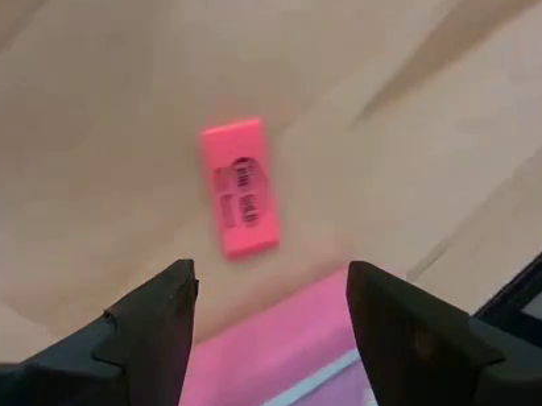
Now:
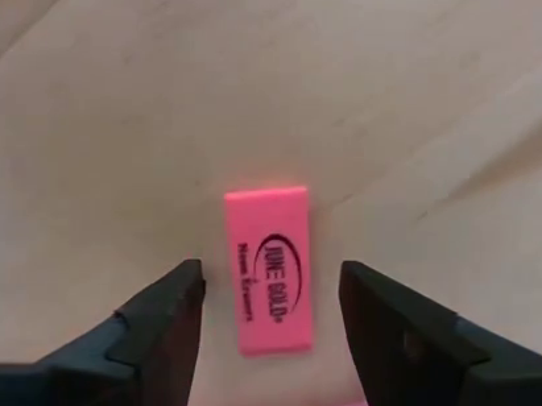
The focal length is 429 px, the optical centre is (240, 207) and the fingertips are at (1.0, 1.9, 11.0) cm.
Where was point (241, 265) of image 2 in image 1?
[217, 186]
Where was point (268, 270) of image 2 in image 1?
[239, 186]
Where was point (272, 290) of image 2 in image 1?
[244, 201]
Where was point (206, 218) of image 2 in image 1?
[186, 153]
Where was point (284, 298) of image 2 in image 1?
[254, 206]
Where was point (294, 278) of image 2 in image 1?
[261, 189]
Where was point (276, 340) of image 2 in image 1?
[251, 241]
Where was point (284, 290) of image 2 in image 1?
[253, 200]
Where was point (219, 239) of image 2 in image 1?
[198, 168]
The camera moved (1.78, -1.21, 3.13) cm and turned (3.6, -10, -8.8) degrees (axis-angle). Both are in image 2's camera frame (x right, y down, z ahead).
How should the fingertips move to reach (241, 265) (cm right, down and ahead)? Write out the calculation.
Same point in image 1: (217, 186)
Lens distortion: small
With the camera's turn undone = (217, 186) rotated by (-3.6, 10, 8.8) degrees = (293, 215)
Disparity in x = 293 - 241 = 52 px
Pixels from centre = 293 - 240 = 53 px
Depth = (focal length * move right - pixels from centre * move ahead) / disparity = (429 * 1.78 - 53 * 3.13) / 52 = (763.62 - 165.89) / 52 = 597.73 / 52 = 11.5 cm
Right of the camera = (x - centre x) * depth / focal length = (241 - 240) * 11.5 / 429 = 0.0 cm
Down from the camera = (y - centre y) * depth / focal length = (265 - 207) * 11.5 / 429 = 1.6 cm
Offset = (right, down, depth) - fingertips = (0.0, 1.6, 11.5) - (1.0, 1.9, 11.0) = (-1.0, -0.3, 0.5) cm
Between the fingers? maybe
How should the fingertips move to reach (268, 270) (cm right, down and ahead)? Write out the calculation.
Same point in image 1: (239, 186)
Lens distortion: small
With the camera's turn undone = (239, 186) rotated by (-3.6, 10, 8.8) degrees = (316, 219)
Disparity in y = 219 - 270 = -51 px
Pixels from centre = 219 - 207 = 12 px
Depth = (focal length * move down - pixels from centre * move ahead) / disparity = (429 * (-1.21) - 12 * 3.13) / (-51) = (-519.09 - 37.56) / (-51) = -556.65 / (-51) = 10.9 cm
Right of the camera = (x - centre x) * depth / focal length = (268 - 240) * 10.9 / 429 = 0.7 cm
Down from the camera = (y - centre y) * depth / focal length = (270 - 207) * 10.9 / 429 = 1.6 cm
Offset = (right, down, depth) - fingertips = (0.7, 1.6, 10.9) - (1.0, 1.9, 11.0) = (-0.3, -0.3, -0.1) cm
Between the fingers? yes
